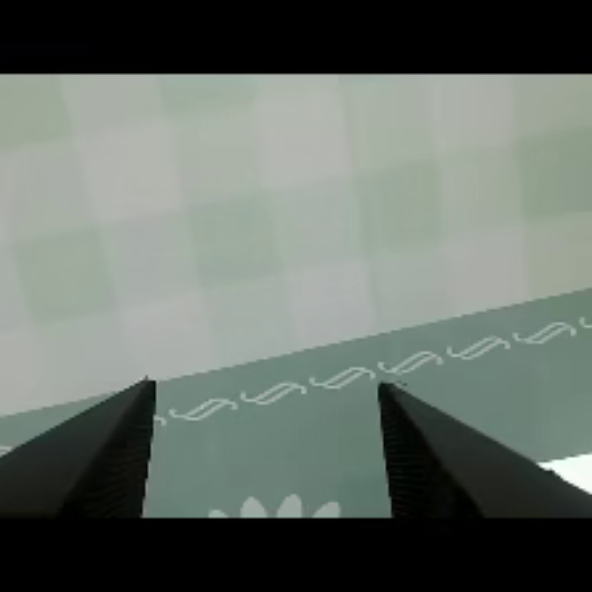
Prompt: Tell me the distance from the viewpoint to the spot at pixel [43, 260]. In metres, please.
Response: 0.281m

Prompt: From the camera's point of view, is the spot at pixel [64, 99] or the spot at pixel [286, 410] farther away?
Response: The spot at pixel [286, 410]

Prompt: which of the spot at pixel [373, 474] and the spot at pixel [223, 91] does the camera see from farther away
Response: The spot at pixel [373, 474]

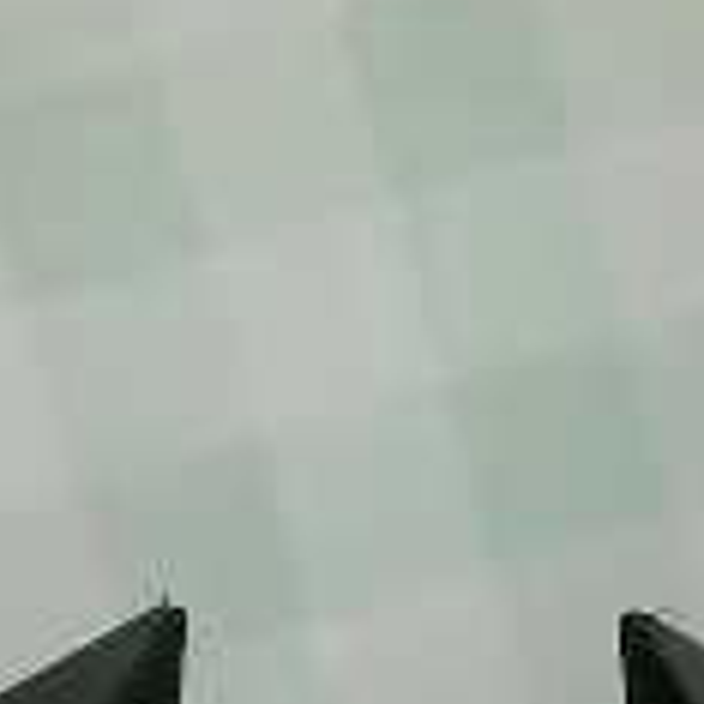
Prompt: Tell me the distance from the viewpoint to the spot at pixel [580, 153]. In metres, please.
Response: 0.290m

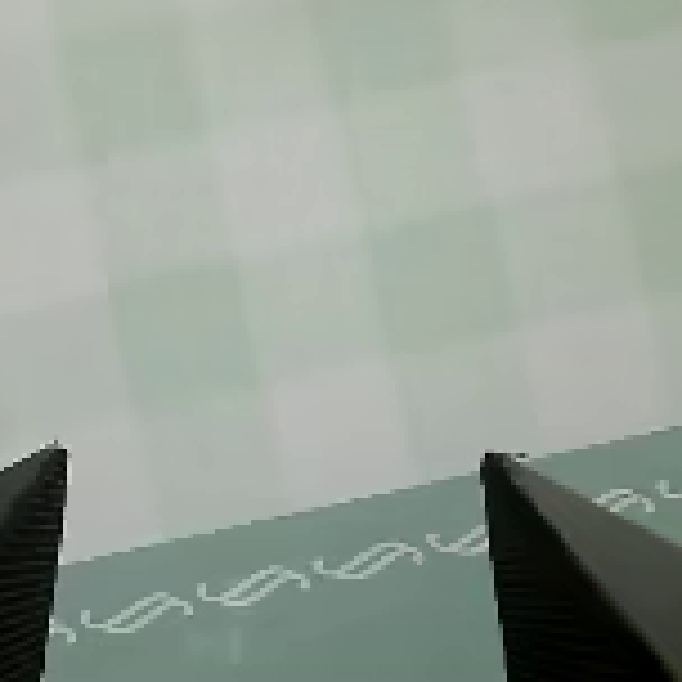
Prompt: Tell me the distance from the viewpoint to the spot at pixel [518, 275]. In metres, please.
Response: 0.322m

